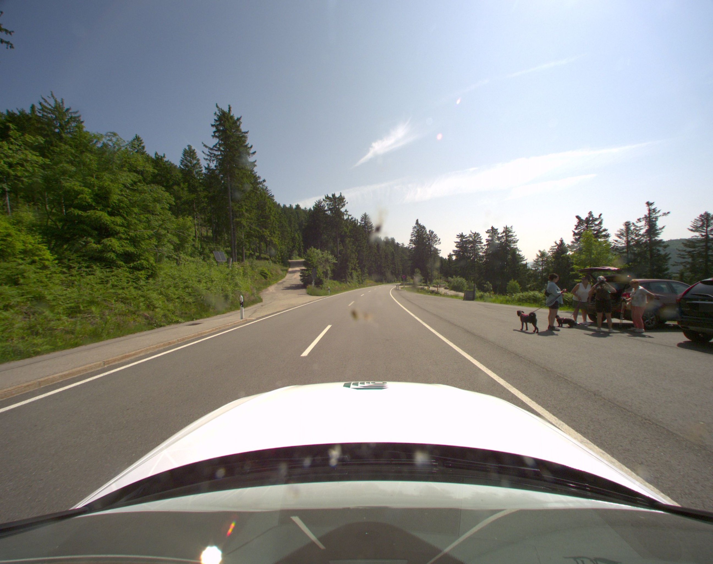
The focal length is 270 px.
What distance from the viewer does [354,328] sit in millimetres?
8836

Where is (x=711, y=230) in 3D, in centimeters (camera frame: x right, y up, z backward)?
(7094, 1002, -5404)

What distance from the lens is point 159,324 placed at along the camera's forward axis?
413 inches

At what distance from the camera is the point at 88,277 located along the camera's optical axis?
9736 millimetres

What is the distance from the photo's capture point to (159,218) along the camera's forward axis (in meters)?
13.7

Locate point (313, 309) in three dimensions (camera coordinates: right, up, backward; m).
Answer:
(-2.85, -1.68, -15.83)

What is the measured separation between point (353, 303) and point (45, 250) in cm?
1447

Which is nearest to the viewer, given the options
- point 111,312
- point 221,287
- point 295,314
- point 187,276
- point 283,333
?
point 283,333

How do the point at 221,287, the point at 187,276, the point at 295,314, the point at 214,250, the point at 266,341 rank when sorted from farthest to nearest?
the point at 214,250 → the point at 221,287 → the point at 187,276 → the point at 295,314 → the point at 266,341

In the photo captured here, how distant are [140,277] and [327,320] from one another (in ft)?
27.4

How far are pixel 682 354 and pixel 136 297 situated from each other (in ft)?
55.1

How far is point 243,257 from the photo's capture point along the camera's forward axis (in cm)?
5215

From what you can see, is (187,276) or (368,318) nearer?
(368,318)

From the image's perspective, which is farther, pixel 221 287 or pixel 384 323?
pixel 221 287

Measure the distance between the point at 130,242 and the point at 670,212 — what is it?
80423mm

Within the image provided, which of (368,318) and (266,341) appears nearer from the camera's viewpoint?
(266,341)

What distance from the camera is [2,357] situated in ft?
19.4

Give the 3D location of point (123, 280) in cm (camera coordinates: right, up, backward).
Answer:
(-938, 1, -1050)

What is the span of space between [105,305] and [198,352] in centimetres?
617

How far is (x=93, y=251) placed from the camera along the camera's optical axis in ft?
35.0

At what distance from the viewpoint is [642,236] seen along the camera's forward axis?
53598 mm

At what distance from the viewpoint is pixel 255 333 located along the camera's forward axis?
28.3 feet

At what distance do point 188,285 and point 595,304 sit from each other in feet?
57.4
